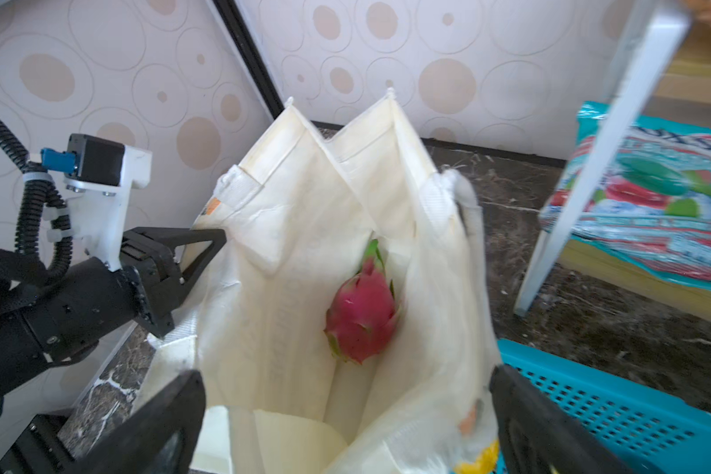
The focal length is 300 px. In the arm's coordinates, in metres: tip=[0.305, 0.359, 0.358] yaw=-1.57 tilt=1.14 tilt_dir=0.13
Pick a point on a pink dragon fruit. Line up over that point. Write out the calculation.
Pink dragon fruit: pixel (360, 315)
Going straight down, the gripper lands at: (420, 436)
Gap right in the image ≈ -0.049 m
Gap up in the image ≈ 0.113 m
Image right, in the arm's axes = (cos(yaw), sin(yaw)) = (cos(-1.57), sin(-1.57)) = (0.001, -1.000)
Image up, in the arm's axes = (-sin(yaw), cos(yaw)) = (1.000, 0.001)
Move = gap right × image right + gap up × image up = -0.049 × (0.001, -1.000) + 0.113 × (1.000, 0.001) = (0.113, 0.049) m
Goal = tip + move = (0.305, 0.359) + (0.113, 0.049) = (0.418, 0.408) m
Length of the move = √(0.113² + 0.049²) = 0.123 m
Lined up before moving (within 0.02 m)? 0.123 ≥ 0.02, so no
